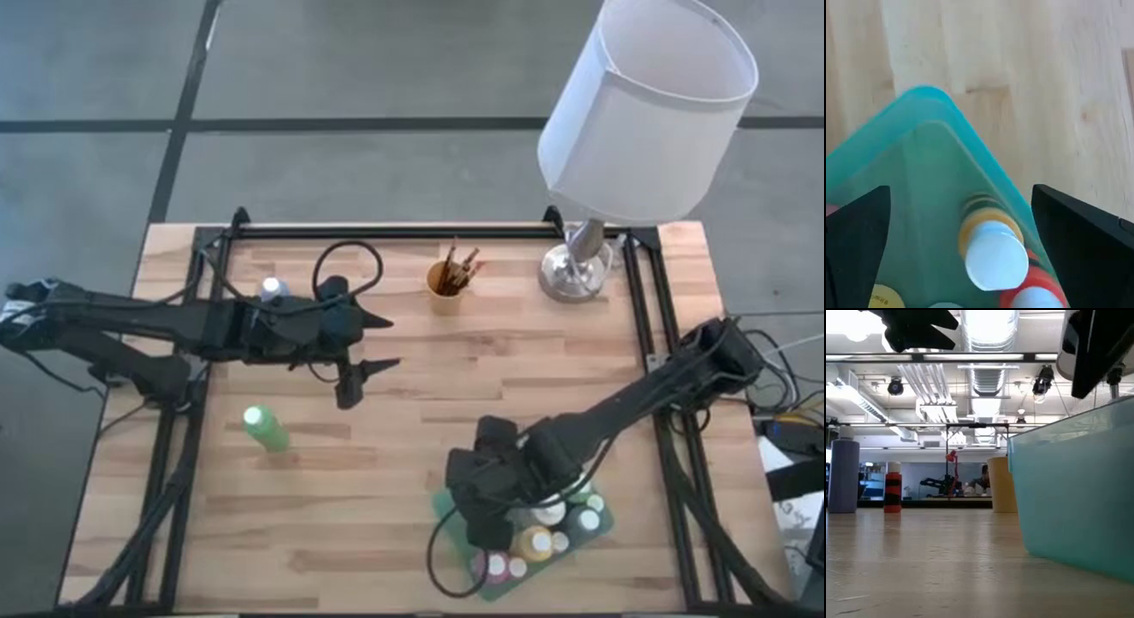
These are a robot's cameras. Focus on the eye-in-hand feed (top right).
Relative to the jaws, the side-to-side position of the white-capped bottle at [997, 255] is 13 mm right.
